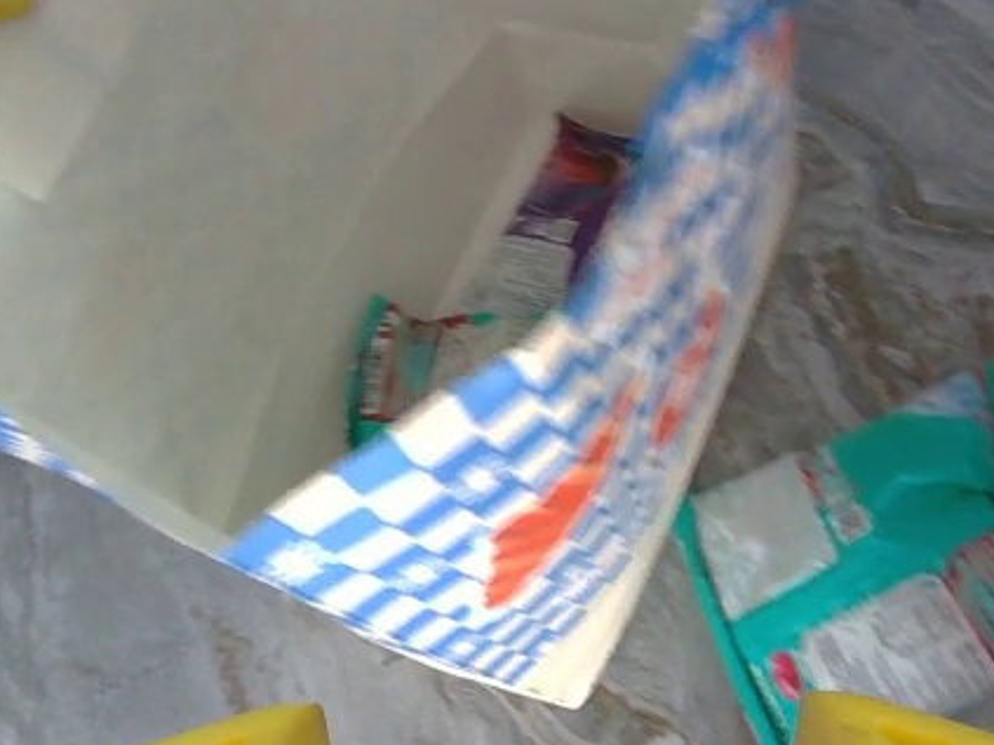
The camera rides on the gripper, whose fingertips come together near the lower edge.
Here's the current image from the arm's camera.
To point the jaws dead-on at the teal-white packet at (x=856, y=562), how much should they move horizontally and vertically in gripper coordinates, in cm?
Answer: Move the gripper 11.3 cm right and 12.9 cm down.
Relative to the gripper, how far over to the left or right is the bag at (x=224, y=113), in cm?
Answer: I'd say 12.3 cm left.
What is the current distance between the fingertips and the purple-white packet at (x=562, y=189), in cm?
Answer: 39.6 cm.
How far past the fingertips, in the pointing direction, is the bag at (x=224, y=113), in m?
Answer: 0.286 m along the approach axis.
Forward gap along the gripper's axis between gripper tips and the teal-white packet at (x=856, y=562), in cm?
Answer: Approx. 21.2 cm.
